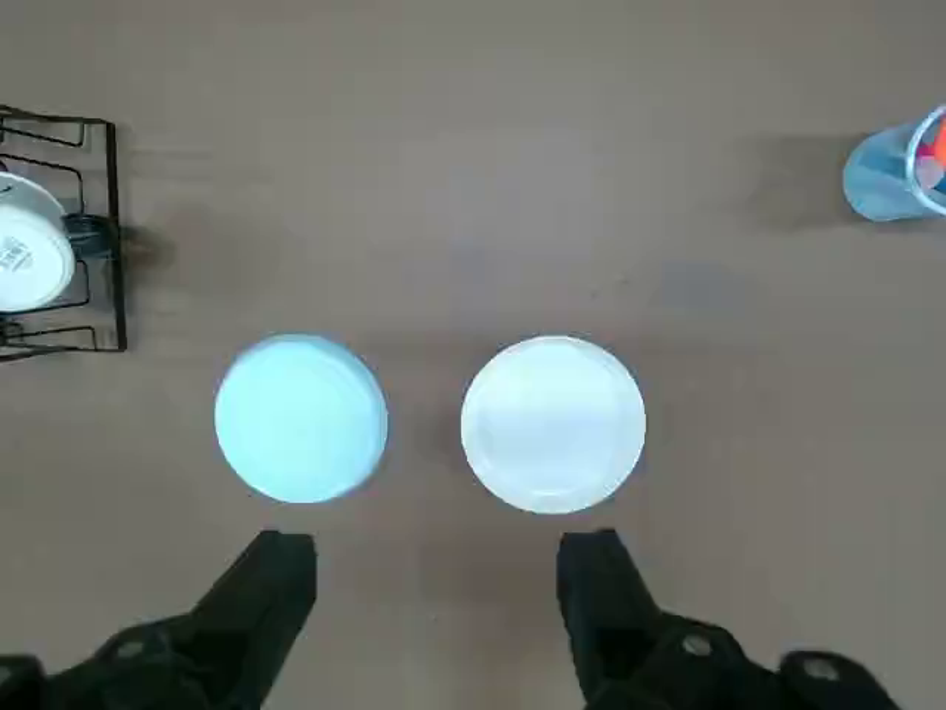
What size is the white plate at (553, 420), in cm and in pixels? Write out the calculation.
Real size ≈ 18.5 cm
Opposite edges: (461, 424), (645, 424)
Apparent size = 645 - 461 = 184 px
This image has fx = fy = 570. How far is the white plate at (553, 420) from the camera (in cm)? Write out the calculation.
Depth = focal length * real size / apparent size = 570 * 18.5 / 184 = 57.3 cm
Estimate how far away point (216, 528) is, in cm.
62.6
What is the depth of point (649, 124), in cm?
53.9
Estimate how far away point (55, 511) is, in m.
0.630
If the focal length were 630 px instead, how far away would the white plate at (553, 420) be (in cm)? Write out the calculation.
Depth = focal length * real size / apparent size = 630 * 18.5 / 184 = 63.3 cm
